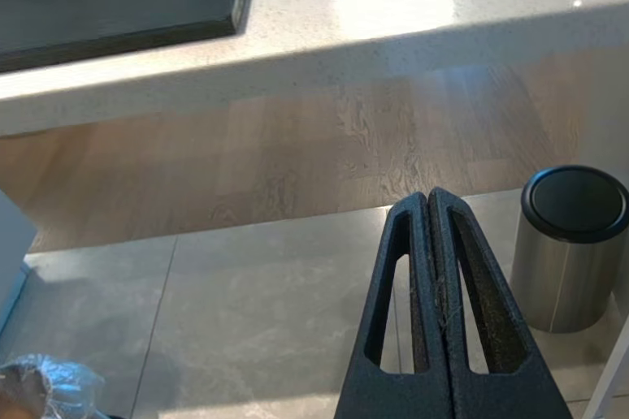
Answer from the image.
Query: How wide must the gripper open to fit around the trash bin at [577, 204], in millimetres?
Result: About 194 millimetres
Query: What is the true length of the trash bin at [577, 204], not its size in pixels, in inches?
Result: About 14.3 inches
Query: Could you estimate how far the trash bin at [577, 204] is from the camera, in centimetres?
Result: About 96.9 centimetres
